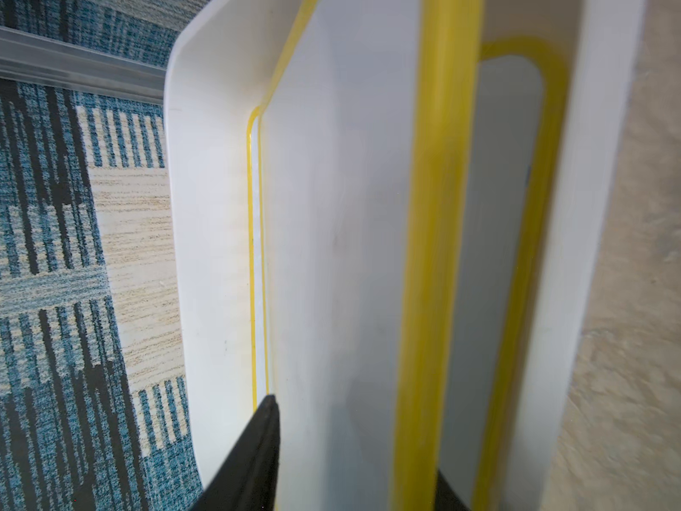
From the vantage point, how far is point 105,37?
305mm

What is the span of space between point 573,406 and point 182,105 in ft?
0.901

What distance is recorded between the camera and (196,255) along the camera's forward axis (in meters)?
0.236

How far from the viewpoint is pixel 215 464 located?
270 mm

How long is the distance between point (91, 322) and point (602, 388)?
429mm

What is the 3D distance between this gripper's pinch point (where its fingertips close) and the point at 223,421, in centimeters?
23.9

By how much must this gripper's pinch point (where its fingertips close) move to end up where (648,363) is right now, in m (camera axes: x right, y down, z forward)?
(0.115, -0.013, 0.014)

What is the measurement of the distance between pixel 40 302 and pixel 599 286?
0.447m

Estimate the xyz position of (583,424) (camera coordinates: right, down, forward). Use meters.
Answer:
(0.101, 0.065, 0.124)

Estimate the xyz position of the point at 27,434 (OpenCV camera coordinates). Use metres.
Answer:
(-0.305, 0.163, 0.266)

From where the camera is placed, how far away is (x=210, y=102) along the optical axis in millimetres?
207

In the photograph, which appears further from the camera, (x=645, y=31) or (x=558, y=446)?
(x=558, y=446)

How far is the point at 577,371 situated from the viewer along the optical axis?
12.4 cm

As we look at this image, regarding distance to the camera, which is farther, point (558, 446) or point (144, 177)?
point (144, 177)

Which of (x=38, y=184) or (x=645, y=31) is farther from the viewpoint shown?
(x=38, y=184)

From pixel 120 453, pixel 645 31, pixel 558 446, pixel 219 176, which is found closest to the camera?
pixel 645 31

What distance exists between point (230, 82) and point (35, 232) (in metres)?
0.277

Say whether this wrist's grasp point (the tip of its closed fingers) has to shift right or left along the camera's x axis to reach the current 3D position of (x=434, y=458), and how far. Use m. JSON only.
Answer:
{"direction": "right", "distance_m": 0.024}

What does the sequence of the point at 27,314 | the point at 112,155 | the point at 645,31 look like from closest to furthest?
the point at 645,31 < the point at 27,314 < the point at 112,155

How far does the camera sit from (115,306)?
0.327 meters

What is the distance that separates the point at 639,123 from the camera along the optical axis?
10.3cm

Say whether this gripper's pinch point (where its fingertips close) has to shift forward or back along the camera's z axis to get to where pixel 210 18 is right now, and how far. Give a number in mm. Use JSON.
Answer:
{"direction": "forward", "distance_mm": 46}

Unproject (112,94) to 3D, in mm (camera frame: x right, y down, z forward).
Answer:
(-288, -190, 347)

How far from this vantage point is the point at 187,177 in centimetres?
21.7

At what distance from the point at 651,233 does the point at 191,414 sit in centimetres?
32.7

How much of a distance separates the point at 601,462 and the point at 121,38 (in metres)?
0.507

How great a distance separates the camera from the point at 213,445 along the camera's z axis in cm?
27.4
